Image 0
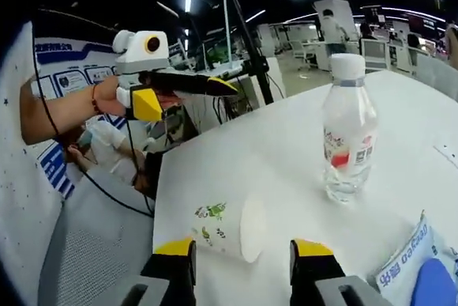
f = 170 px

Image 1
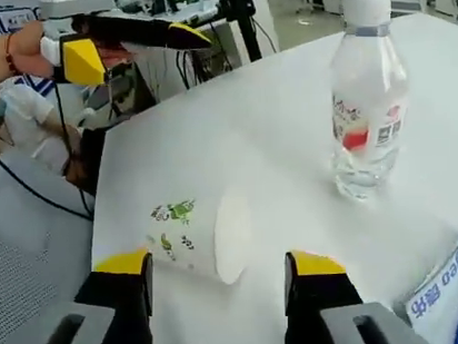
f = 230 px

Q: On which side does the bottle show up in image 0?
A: Right
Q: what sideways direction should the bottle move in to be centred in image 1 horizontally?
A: Left
